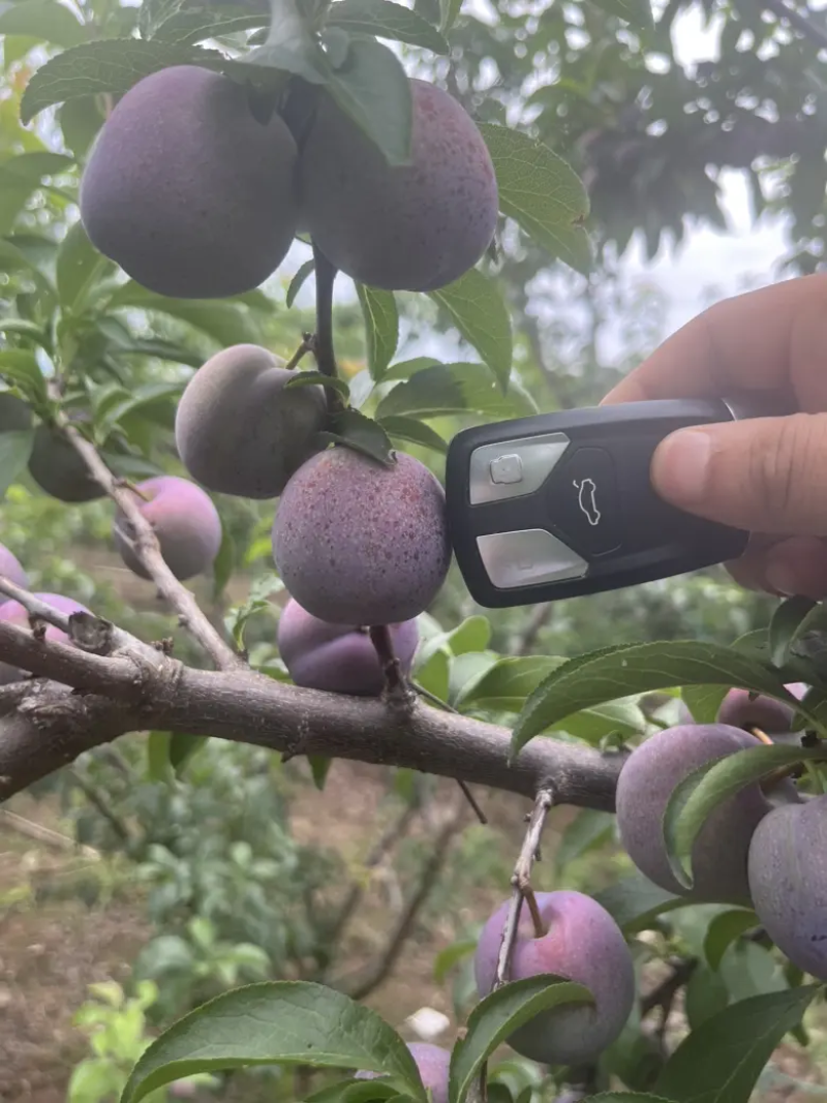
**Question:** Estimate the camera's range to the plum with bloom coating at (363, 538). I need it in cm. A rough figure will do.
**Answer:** 27

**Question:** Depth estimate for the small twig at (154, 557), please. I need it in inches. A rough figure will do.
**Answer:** 15

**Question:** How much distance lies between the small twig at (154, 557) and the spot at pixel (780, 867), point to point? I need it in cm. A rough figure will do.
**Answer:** 20

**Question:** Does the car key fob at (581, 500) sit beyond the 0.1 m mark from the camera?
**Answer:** yes

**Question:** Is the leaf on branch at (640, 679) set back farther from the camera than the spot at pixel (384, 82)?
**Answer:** yes

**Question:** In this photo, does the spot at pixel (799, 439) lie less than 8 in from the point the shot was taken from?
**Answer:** no

